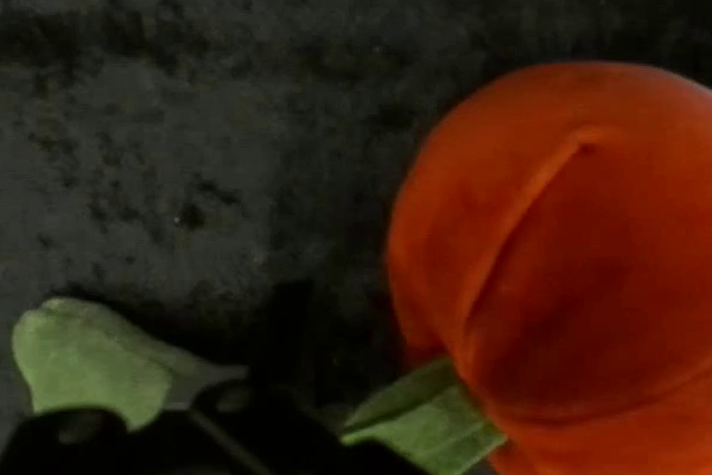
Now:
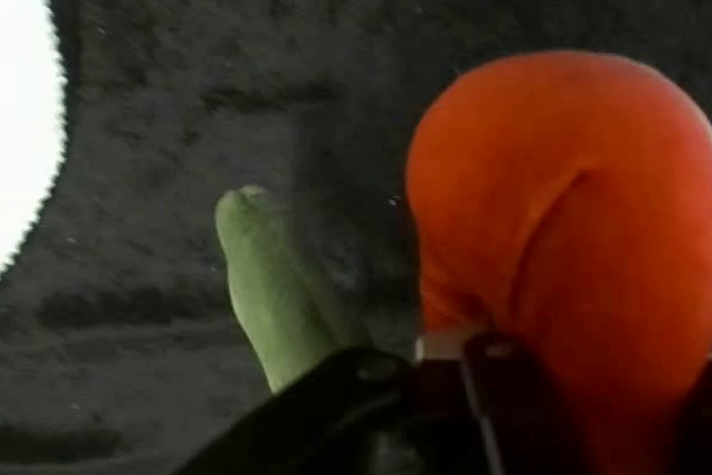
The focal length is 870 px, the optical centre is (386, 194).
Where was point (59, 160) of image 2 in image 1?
out of view
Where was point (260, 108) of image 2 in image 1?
out of view
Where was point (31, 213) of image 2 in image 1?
out of view
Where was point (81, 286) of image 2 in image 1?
out of view
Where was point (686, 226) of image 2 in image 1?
moved
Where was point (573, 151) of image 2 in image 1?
moved
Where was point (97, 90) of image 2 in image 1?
out of view
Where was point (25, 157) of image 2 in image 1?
out of view
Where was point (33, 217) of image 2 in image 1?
out of view
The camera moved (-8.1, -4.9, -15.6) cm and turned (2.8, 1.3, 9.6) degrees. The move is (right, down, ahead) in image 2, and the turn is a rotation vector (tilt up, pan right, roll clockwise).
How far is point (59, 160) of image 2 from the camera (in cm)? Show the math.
In image 1: out of view, so can't triangulate
Depth ~ 31.4 cm
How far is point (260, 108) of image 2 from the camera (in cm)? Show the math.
In image 1: out of view, so can't triangulate
Depth ~ 31.3 cm
